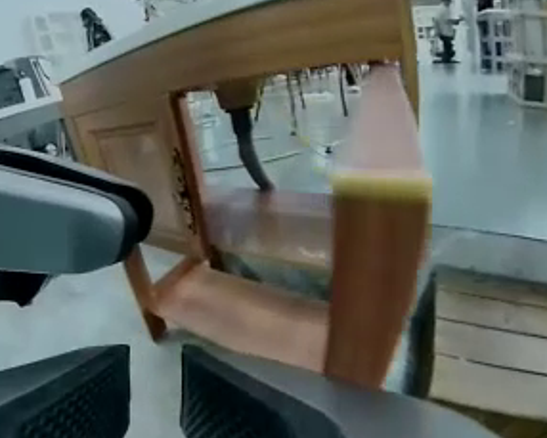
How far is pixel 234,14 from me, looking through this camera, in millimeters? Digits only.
272
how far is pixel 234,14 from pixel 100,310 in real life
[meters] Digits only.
1.043
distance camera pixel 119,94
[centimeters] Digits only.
38.3
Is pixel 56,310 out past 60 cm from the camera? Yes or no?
Yes.
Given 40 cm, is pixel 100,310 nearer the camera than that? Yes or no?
No.
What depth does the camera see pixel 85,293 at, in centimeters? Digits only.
98.8
